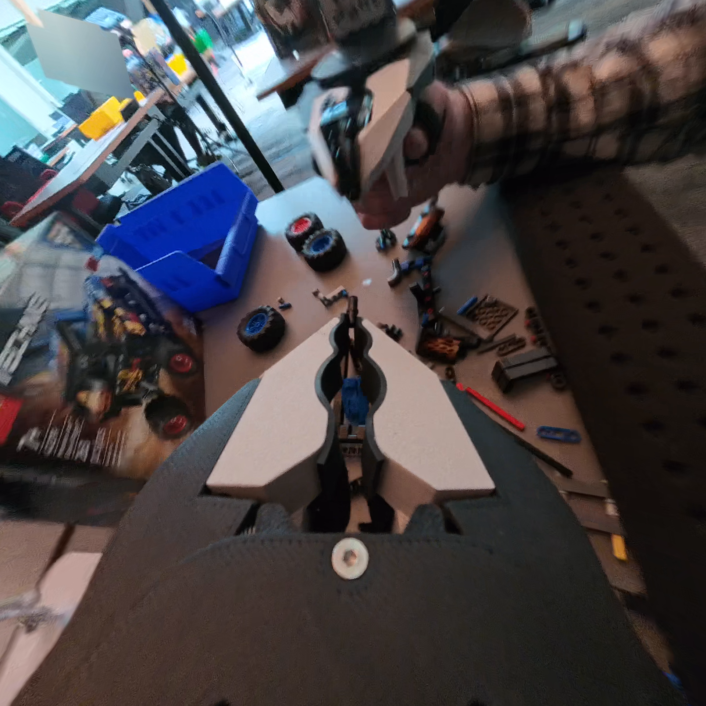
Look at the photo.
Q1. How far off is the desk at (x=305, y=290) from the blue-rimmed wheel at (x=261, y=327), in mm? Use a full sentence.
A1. As the crow flies, the blue-rimmed wheel at (x=261, y=327) to the desk at (x=305, y=290) is 78 mm.

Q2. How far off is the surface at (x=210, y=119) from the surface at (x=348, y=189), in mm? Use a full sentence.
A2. As the crow flies, the surface at (x=348, y=189) to the surface at (x=210, y=119) is 4084 mm.

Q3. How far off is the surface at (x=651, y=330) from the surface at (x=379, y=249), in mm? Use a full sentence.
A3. As the crow flies, the surface at (x=379, y=249) to the surface at (x=651, y=330) is 260 mm.

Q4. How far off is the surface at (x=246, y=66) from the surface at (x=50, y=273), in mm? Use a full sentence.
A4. As the crow flies, the surface at (x=50, y=273) to the surface at (x=246, y=66) is 5510 mm.

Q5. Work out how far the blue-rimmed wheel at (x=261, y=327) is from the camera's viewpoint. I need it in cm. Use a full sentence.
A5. In this image, the depth of the blue-rimmed wheel at (x=261, y=327) is roughly 34.6 cm.

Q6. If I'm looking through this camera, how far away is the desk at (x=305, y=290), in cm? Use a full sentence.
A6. The distance between the lens and the desk at (x=305, y=290) is 38.3 cm.

